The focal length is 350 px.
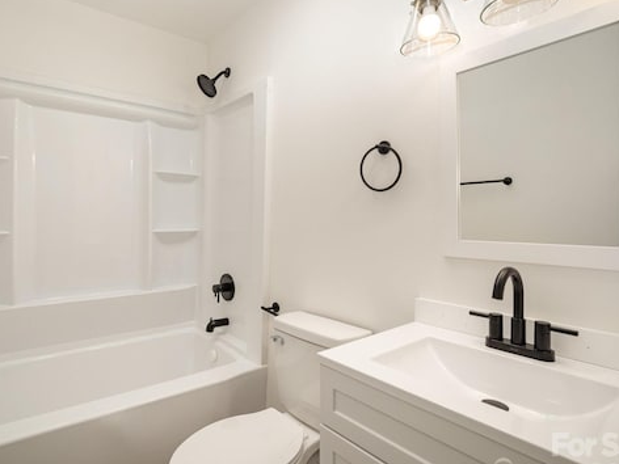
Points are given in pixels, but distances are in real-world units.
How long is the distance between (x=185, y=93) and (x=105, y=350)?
181 centimetres

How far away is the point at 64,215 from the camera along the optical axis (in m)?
1.96

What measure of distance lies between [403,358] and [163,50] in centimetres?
240

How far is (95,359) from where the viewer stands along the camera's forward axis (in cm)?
199

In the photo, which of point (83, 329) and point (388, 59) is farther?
point (83, 329)

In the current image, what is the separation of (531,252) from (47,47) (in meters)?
2.53

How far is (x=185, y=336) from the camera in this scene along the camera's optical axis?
7.77ft

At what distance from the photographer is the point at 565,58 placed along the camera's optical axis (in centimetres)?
103

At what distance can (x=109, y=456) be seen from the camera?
135 centimetres

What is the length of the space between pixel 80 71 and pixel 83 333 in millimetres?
1603

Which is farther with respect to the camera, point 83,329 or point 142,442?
point 83,329

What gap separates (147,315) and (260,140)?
1399 mm

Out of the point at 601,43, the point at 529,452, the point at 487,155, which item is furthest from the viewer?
the point at 487,155

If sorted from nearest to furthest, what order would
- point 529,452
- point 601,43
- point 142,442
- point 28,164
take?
point 529,452 < point 601,43 < point 142,442 < point 28,164

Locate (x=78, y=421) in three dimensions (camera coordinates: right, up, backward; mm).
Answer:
(-912, -744, -1272)

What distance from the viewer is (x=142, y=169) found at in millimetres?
2266

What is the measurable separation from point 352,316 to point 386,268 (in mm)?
275

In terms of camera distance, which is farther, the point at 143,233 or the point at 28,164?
the point at 143,233

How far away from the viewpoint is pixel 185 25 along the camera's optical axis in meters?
2.23

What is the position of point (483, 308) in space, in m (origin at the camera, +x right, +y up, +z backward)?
(0.52, -0.24, -1.16)

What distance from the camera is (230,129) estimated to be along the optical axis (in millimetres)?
2282

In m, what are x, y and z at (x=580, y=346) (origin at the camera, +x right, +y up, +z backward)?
(0.68, -0.29, -0.99)

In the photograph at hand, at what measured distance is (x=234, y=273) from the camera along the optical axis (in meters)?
2.24
